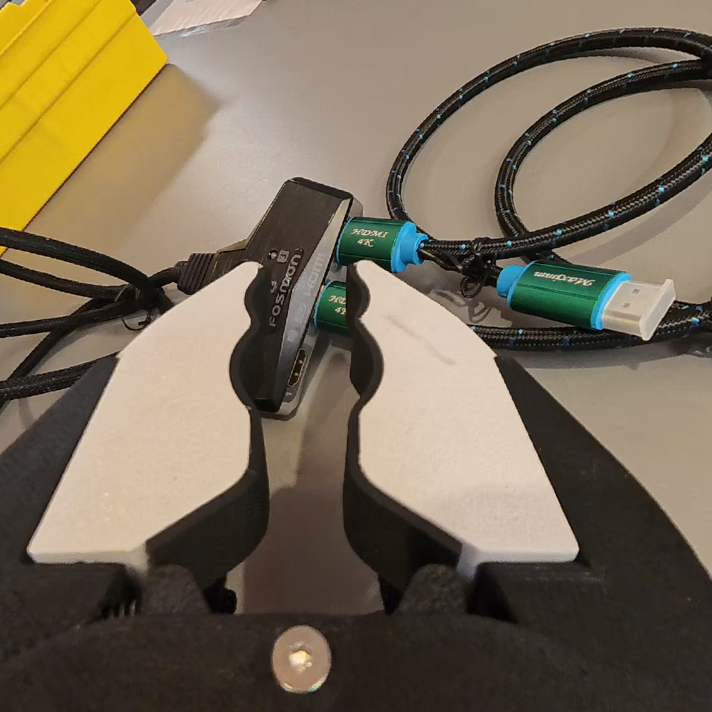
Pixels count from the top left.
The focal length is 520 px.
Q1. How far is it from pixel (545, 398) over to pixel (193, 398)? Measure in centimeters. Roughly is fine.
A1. 6 centimeters

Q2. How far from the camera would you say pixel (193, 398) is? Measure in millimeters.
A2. 85 millimeters

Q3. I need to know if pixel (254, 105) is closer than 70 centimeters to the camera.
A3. yes

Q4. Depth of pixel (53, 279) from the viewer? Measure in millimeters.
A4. 279 millimeters

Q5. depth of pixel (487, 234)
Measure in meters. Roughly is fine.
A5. 0.20 meters

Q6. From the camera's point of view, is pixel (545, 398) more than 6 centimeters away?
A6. yes

